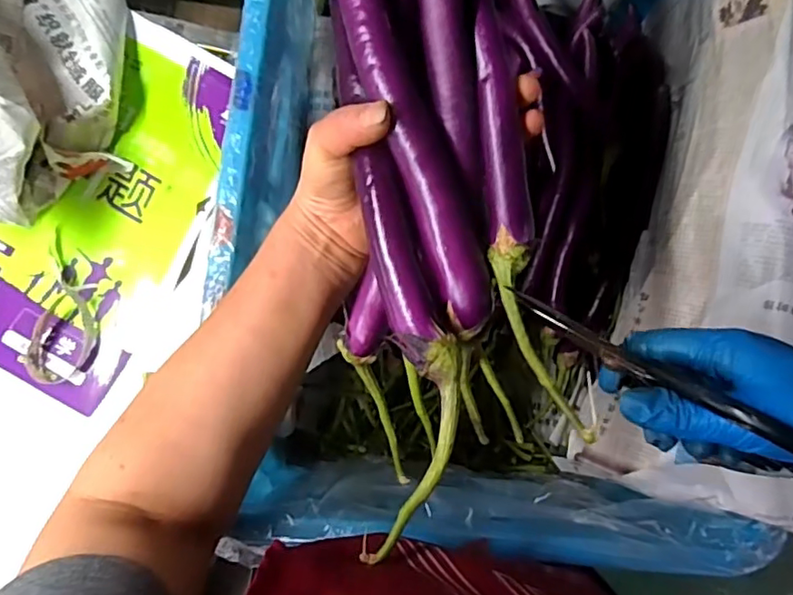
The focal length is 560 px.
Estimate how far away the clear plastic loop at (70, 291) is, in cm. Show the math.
Edges: (60, 231), (26, 370)
Real span ≈ 11.5 cm
Span in pixels = √((60 - 26)² + (370 - 231)²) = 143 px
Distance = focal length × real span / span in pixels = 560 × 11.5 / 143 = 45.0 cm
